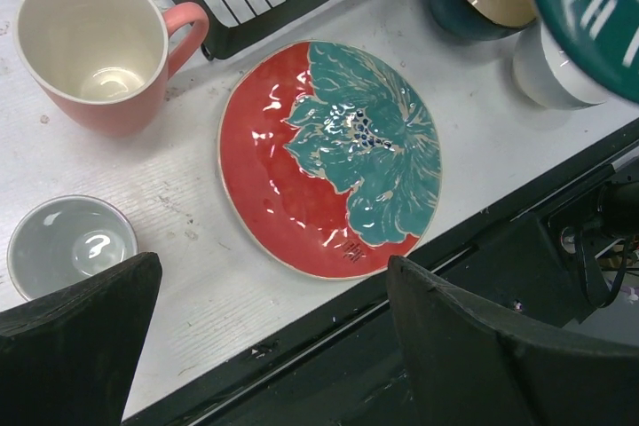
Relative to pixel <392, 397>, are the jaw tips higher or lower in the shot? higher
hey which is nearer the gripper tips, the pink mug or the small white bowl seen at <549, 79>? pink mug
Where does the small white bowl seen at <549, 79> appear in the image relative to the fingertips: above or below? above
